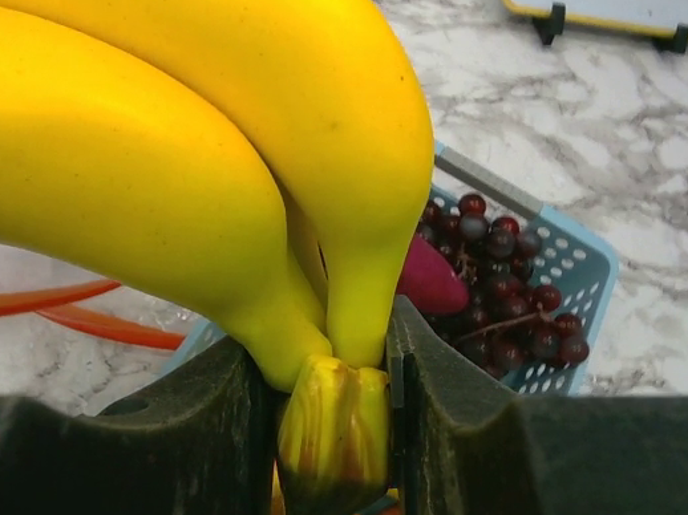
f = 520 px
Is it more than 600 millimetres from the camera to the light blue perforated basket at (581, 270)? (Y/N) N
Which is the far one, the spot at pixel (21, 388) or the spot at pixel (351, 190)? I'd go with the spot at pixel (21, 388).
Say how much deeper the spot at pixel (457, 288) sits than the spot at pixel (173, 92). Around 247 millimetres deeper.
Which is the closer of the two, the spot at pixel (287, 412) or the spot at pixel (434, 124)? The nearer one is the spot at pixel (287, 412).
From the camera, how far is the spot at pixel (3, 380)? The camera is 342 millimetres from the spot at pixel (3, 380).
